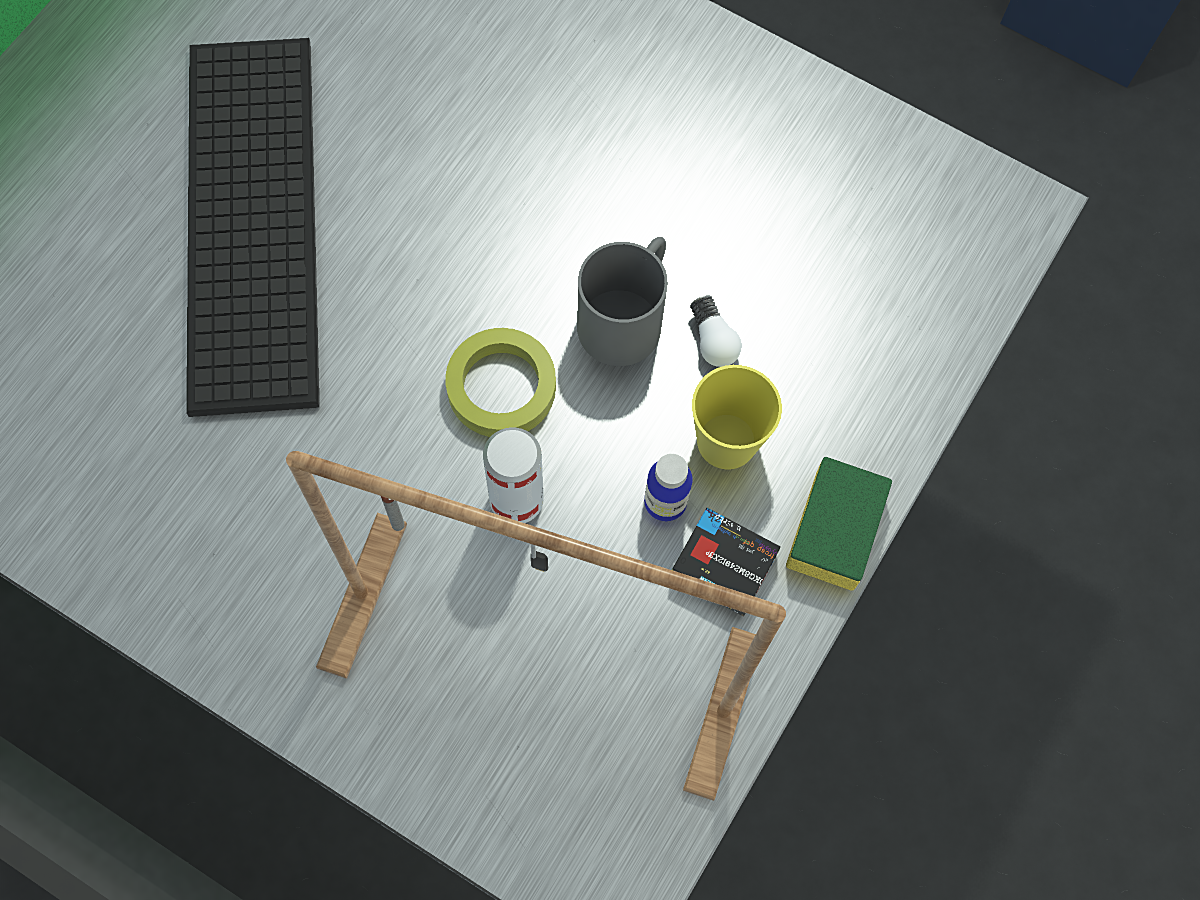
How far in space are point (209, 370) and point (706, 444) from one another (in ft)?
1.65

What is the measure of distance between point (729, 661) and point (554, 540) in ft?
1.35

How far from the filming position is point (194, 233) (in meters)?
1.55

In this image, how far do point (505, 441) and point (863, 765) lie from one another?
104.1 centimetres

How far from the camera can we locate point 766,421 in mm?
1449

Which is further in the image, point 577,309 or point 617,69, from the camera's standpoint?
point 617,69

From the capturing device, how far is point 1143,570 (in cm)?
226.6

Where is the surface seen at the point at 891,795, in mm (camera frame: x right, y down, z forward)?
(418, 496, 2142)

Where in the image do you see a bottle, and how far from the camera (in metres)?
[668, 488], 1.392 metres

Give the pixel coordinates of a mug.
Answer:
(622, 296)

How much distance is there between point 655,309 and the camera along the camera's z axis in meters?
1.43

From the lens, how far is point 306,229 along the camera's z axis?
1552 mm

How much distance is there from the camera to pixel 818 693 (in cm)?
219.1

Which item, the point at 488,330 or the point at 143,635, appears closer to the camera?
the point at 143,635

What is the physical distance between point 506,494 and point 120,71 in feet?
2.24

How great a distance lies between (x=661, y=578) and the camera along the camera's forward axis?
104.1 cm

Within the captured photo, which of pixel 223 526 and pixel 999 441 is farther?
pixel 999 441

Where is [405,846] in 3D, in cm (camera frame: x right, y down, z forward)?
(-27.4, 55.8, 210.3)

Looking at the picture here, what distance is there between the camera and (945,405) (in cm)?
151.4
